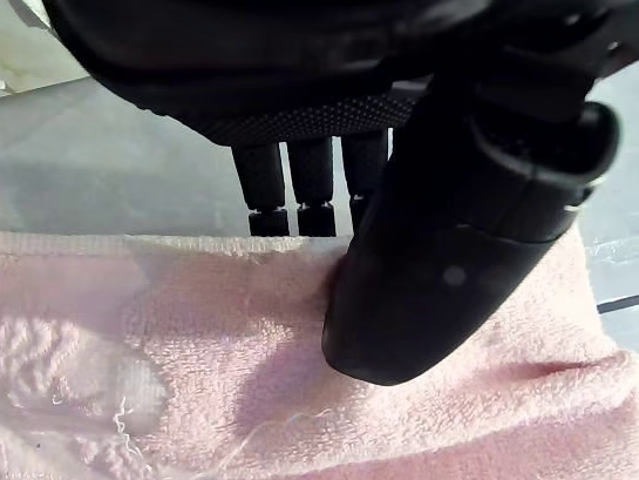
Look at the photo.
Query: Find the depth of the spot at 453,343.
Result: 0.077 metres
Query: How far into the scene is the spot at 21,191, counting from the camera?
Result: 0.217 metres
Query: what depth is the spot at 306,154 at
Result: 0.120 metres
Query: From where this photo was taken, how far away is the spot at 14,356?
Result: 0.137 metres
